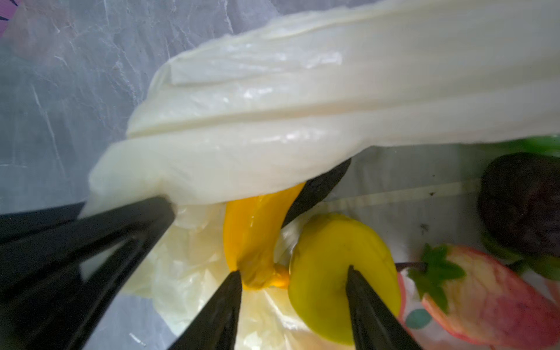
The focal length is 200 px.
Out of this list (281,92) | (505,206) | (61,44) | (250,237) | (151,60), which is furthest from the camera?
(61,44)

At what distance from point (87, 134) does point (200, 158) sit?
23.7 centimetres

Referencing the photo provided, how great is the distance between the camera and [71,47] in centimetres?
22.6

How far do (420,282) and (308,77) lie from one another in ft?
0.440

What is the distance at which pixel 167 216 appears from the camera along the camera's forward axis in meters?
0.082

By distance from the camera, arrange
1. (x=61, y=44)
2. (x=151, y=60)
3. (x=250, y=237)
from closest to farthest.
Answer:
(x=250, y=237), (x=151, y=60), (x=61, y=44)

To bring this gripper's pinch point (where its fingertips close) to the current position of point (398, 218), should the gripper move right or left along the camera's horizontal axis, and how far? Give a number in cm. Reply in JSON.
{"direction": "right", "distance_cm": 8.4}

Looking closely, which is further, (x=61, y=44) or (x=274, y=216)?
(x=61, y=44)

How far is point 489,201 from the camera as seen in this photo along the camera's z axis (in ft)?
0.425

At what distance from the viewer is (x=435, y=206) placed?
0.493 ft

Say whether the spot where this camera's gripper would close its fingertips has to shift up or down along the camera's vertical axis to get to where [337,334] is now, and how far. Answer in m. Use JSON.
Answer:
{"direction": "down", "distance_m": 0.021}

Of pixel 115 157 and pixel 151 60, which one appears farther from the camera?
pixel 151 60

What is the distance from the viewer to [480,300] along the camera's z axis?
0.329ft

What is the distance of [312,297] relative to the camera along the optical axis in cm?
9.3

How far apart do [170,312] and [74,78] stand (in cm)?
27.2

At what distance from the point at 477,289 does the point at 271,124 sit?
132 millimetres

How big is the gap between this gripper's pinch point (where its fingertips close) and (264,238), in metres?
0.023

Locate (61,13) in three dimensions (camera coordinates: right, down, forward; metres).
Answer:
(-0.274, -0.173, 0.234)

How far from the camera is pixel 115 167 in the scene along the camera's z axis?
7.5cm

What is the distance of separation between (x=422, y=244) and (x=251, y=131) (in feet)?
0.509

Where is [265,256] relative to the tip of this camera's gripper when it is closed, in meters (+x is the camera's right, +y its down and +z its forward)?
(-0.013, -0.008, 0.008)

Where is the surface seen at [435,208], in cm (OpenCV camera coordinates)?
(10.9, 2.8, 15.0)

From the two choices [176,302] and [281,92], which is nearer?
[281,92]

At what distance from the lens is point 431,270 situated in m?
0.120

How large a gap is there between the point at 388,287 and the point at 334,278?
0.083 ft

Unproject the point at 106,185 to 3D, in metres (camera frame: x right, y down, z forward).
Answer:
(-0.071, 0.006, 0.075)

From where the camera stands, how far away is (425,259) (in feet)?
0.425
